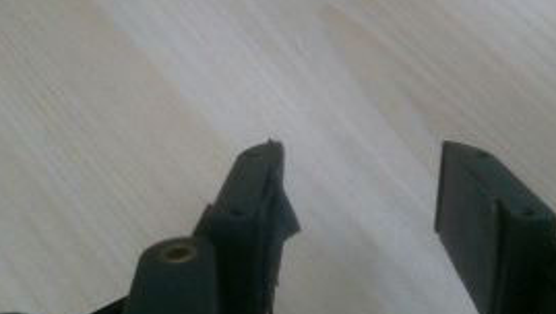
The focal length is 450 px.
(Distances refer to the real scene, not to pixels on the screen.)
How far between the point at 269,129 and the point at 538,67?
0.111m

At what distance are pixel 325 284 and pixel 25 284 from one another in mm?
95

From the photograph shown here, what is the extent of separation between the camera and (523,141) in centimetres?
16.2

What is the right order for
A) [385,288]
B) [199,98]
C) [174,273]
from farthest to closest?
[199,98]
[385,288]
[174,273]

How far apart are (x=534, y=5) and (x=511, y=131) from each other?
6.1 centimetres

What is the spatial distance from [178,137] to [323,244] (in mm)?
64

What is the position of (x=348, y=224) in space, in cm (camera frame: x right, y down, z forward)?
(2.4, 2.3, 15.4)

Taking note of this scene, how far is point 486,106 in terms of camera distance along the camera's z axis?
16.6 cm

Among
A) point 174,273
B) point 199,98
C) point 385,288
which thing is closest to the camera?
point 174,273

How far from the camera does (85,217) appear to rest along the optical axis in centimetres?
15.7

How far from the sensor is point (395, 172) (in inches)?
6.27

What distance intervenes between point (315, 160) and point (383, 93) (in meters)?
0.037

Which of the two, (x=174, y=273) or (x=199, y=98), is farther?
(x=199, y=98)

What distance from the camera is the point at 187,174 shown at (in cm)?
16.0

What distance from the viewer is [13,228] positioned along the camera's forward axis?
0.511ft

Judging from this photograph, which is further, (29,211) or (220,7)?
(220,7)

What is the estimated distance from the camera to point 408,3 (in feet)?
0.591

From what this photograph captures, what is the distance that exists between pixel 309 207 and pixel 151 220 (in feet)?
0.174

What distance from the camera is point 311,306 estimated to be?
146mm

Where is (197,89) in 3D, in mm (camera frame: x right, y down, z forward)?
(-29, -25, 170)

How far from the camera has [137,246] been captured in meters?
0.153

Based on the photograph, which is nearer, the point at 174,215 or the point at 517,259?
the point at 517,259

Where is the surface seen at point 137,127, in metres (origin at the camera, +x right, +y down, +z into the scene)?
(-0.050, -0.011, 0.166)
